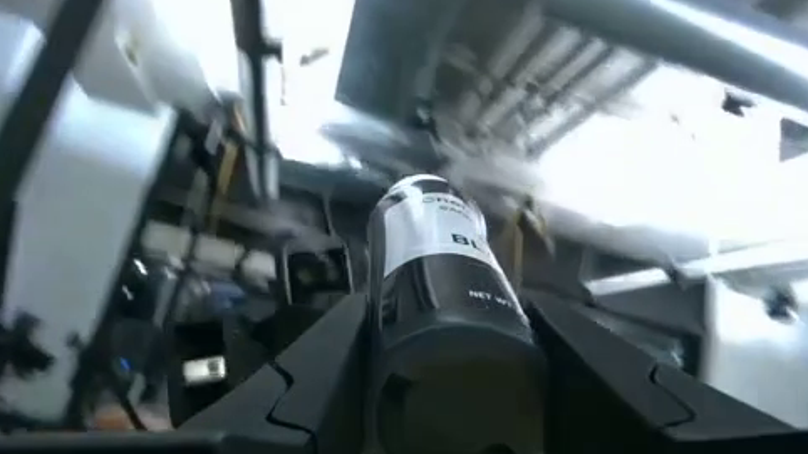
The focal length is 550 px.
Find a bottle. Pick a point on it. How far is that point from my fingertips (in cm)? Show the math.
Where the fingertips would meet: at (458, 322), depth: about 10.9 cm
Bottle: at (443, 319), depth: about 8.1 cm
Forward = object depth - fingertip depth = 8.1 - 10.9 = -2.8 cm
Right of the fingertips: about -0.5 cm
Down from the fingertips: about -0.5 cm
Straight-line distance = sqrt(forward^2 + right^2 + down^2) = sqrt((-2.8)^2 + (-0.5)^2 + (-0.5)^2) = 2.9 cm
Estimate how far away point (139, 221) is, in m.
3.473
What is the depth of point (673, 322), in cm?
489.0
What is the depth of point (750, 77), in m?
2.286
